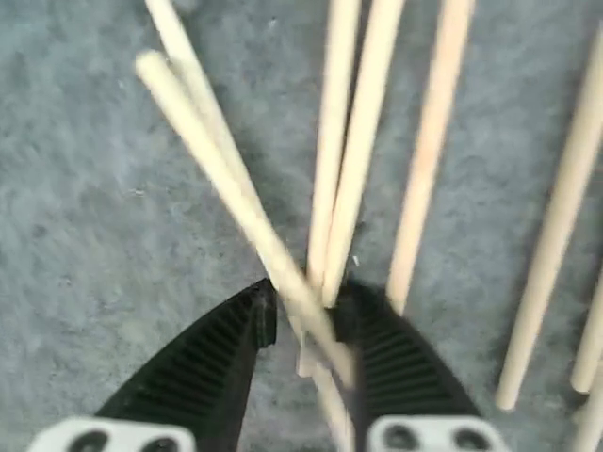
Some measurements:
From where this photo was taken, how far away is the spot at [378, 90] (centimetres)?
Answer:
8.7 cm
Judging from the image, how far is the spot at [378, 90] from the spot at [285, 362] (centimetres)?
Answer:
8.8 cm
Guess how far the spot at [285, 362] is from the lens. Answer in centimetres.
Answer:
13.5 cm
